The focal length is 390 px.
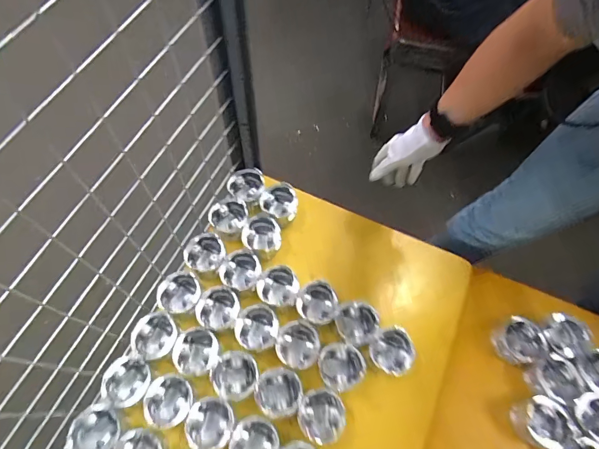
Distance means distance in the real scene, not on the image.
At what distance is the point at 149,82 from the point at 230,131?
247 millimetres

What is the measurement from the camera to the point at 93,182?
0.41 m

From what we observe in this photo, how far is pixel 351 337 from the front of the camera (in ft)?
2.12

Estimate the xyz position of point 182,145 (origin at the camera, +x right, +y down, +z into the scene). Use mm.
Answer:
(-169, -114, 556)

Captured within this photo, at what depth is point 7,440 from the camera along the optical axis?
45.6 cm

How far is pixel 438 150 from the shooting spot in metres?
0.63

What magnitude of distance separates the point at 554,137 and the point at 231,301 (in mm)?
582

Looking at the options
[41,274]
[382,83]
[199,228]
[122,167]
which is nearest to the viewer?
[41,274]

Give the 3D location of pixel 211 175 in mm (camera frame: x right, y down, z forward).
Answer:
(-155, -87, 680)

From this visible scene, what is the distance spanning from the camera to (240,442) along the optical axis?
1.915 ft

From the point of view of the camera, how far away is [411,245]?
0.77 metres

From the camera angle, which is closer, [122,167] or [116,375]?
[122,167]

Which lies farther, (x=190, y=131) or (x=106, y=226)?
(x=190, y=131)

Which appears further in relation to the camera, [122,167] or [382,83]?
[382,83]

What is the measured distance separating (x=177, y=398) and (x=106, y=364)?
120 millimetres

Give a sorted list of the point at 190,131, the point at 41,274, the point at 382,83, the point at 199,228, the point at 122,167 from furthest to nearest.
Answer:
the point at 382,83 → the point at 199,228 → the point at 190,131 → the point at 122,167 → the point at 41,274

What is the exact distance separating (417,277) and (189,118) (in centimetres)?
50.5

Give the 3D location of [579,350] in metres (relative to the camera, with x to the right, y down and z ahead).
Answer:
(0.469, 0.212, 0.646)

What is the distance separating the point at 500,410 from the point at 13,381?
2.323 ft

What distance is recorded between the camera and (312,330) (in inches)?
25.02

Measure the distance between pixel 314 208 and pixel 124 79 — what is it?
44.8 cm

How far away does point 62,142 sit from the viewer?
1.174 ft

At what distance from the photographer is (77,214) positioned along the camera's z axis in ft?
1.35
